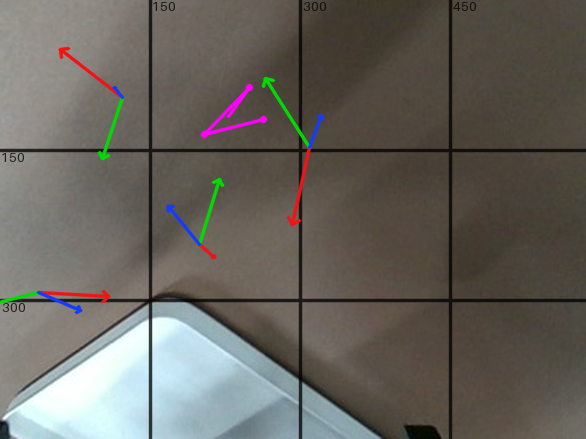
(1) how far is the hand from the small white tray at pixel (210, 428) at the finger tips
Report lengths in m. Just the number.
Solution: 0.093
